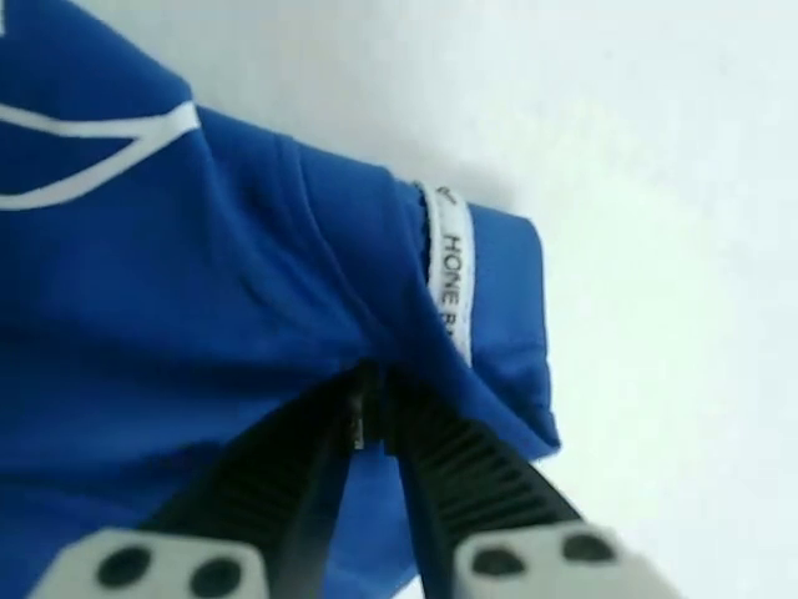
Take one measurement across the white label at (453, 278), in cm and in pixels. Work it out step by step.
Actual size: about 3.8 cm
Opposite edges: (443, 187), (462, 357)
Size in the image = sqrt((462 - 443)^2 + (357 - 187)^2) = 171 px
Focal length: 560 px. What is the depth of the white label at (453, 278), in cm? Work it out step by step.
Distance from the camera = focal length * actual size / size in the image = 560 * 3.8 / 171 = 12.4 cm
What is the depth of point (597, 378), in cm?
14.5
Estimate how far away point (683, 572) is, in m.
0.168
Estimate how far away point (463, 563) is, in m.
0.074
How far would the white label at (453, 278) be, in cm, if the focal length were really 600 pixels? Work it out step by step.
Distance from the camera = focal length * actual size / size in the image = 600 * 3.8 / 171 = 13.3 cm
